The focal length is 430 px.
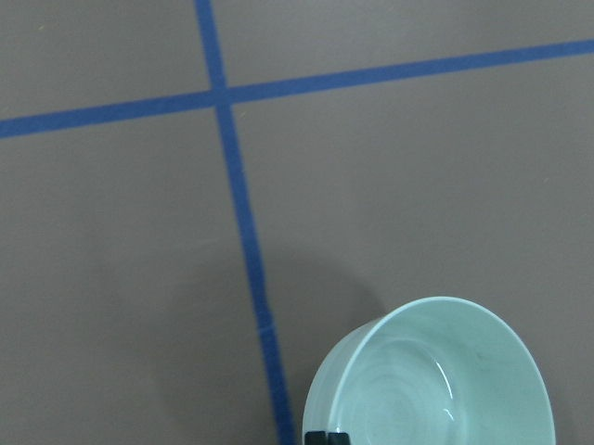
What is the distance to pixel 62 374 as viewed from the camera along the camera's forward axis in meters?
0.233

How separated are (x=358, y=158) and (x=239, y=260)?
0.331 ft

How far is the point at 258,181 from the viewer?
264mm

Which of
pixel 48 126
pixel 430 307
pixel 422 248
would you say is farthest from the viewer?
pixel 422 248

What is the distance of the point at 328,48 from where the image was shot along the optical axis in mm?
282

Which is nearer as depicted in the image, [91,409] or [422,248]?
[91,409]

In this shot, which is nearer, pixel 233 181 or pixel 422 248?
pixel 233 181

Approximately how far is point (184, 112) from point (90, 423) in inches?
7.19

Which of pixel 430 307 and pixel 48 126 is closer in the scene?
pixel 430 307

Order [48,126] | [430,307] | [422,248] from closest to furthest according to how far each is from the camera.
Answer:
[430,307], [48,126], [422,248]

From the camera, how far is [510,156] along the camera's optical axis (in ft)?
1.004

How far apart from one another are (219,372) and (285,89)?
6.97 inches

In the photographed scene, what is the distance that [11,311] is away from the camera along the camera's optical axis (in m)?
0.230

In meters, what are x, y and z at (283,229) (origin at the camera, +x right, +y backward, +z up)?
(-0.008, -0.265, -0.003)

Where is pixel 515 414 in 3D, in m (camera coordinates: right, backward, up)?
(0.113, -0.221, -0.098)

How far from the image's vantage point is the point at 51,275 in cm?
23.6

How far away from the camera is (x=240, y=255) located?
0.846 ft

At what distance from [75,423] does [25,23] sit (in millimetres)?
226

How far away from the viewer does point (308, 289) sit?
26.5 centimetres

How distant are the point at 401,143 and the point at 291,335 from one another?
0.144 m

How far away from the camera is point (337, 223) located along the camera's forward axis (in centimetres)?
27.3

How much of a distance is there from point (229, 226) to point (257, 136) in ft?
0.192

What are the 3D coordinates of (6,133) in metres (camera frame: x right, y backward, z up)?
(-0.160, -0.237, 0.050)
